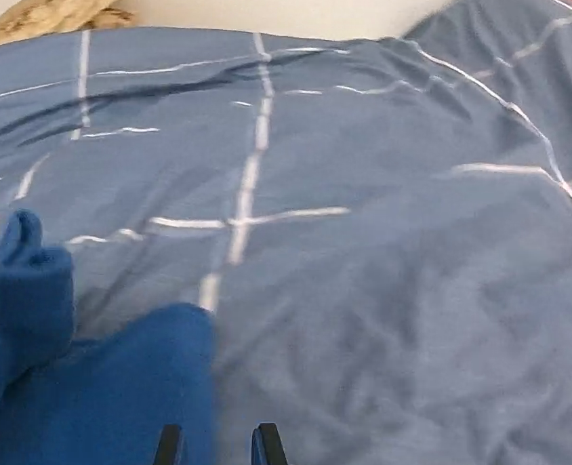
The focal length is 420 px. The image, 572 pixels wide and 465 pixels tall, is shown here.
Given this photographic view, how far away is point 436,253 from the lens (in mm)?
281

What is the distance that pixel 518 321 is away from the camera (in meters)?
0.224

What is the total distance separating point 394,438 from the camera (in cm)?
17.8

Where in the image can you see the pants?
(77, 398)

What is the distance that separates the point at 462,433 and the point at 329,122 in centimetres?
37.8

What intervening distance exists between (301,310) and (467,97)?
42.4cm

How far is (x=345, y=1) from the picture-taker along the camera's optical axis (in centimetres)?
91.7

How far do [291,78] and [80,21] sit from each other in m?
0.416

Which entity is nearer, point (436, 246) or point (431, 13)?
point (436, 246)

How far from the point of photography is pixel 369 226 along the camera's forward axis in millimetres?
316

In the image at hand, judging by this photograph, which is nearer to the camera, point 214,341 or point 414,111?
point 214,341

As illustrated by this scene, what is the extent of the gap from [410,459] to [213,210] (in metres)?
0.264

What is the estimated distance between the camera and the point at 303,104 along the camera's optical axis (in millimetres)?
532

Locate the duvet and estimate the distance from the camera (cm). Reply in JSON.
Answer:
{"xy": [450, 263], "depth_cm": 27.0}

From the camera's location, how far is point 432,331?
0.229 metres

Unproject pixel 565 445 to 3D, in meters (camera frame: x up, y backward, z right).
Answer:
(-0.093, -0.155, 0.146)

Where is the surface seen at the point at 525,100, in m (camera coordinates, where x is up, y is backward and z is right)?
(0.193, -0.481, 0.326)

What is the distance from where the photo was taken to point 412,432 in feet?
0.590

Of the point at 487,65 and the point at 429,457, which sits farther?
the point at 487,65
